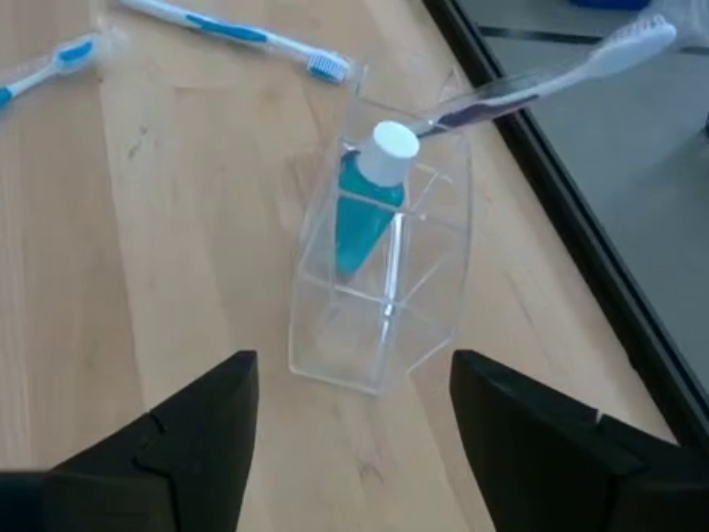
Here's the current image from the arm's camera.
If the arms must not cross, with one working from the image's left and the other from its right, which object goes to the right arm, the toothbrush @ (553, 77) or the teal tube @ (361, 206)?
the toothbrush
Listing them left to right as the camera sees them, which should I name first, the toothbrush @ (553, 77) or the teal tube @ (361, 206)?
the teal tube
